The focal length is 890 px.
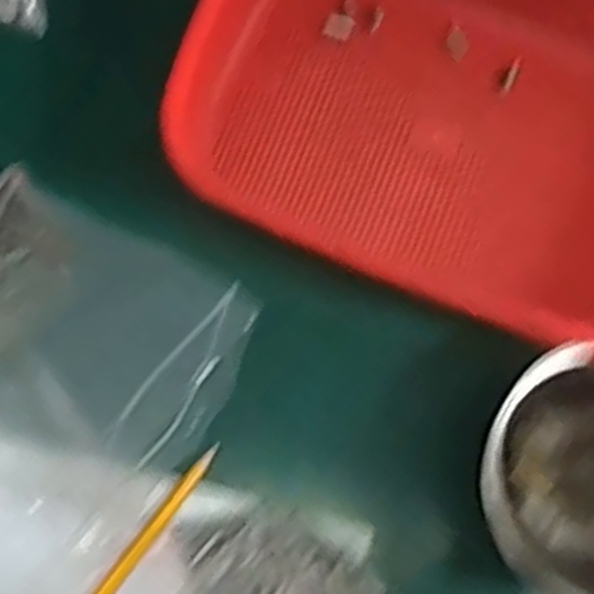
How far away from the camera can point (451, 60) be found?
1.775ft

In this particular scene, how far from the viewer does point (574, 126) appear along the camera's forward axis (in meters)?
0.543

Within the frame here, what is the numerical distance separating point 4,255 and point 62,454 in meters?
0.113

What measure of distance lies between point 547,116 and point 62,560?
370 mm

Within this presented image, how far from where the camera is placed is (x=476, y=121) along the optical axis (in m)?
0.540

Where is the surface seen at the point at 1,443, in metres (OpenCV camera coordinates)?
(-0.158, 0.079, 0.465)

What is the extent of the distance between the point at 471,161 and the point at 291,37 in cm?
12.7

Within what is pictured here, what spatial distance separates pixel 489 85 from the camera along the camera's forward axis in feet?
1.777

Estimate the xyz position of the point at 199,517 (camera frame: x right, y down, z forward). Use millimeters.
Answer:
(-52, 114, 474)

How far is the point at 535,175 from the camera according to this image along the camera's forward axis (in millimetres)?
539

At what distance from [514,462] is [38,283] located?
26.6 centimetres

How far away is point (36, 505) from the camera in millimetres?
466

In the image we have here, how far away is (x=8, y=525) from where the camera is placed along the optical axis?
0.461 m

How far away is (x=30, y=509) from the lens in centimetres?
46.5

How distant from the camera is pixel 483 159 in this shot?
53.6 centimetres

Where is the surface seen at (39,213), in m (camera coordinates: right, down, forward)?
(-0.144, -0.047, 0.481)
